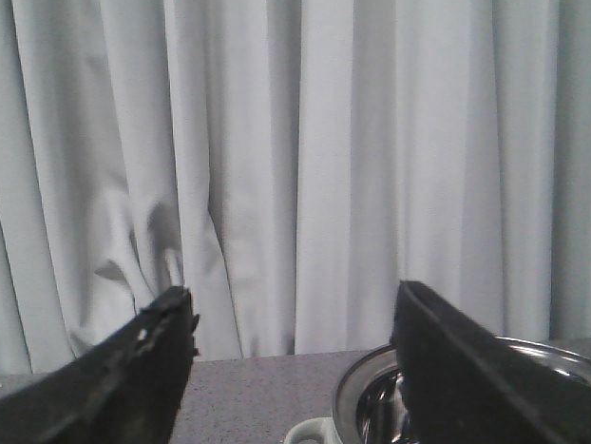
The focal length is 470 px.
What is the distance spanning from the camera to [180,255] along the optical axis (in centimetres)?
72.5

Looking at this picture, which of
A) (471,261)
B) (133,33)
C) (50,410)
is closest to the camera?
(50,410)

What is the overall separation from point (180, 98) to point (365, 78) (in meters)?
0.266

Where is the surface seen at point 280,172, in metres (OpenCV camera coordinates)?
(-0.022, -0.073, 0.690)

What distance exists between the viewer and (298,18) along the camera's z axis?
679mm

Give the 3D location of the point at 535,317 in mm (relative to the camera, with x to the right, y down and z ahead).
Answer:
(376, 148, 749)

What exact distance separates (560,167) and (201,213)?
563 millimetres

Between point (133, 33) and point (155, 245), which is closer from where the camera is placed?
point (133, 33)

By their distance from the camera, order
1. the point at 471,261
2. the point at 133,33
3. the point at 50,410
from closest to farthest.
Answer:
the point at 50,410
the point at 133,33
the point at 471,261

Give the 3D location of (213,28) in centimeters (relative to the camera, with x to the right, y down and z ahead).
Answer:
(-11.9, -28.0, 67.1)

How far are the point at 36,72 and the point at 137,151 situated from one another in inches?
6.47

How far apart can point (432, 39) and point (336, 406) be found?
0.524 metres

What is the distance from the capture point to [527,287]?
2.439ft

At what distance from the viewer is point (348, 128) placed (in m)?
0.664

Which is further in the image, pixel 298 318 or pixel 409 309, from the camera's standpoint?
pixel 298 318

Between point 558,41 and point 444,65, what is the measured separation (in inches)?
7.15

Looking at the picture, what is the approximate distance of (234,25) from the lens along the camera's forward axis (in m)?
0.665

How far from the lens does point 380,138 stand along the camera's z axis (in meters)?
0.705

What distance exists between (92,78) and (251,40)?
0.794ft

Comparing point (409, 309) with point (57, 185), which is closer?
point (409, 309)

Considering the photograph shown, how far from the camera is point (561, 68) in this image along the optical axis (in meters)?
0.715

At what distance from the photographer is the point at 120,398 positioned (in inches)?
2.92

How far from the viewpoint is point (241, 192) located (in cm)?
71.6
